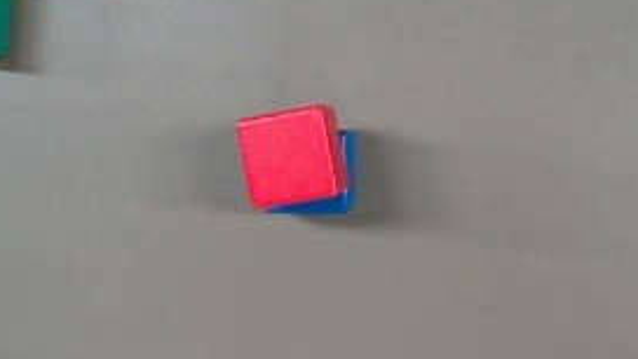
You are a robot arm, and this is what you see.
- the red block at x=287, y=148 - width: 0.055 m
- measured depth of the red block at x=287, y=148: 0.488 m
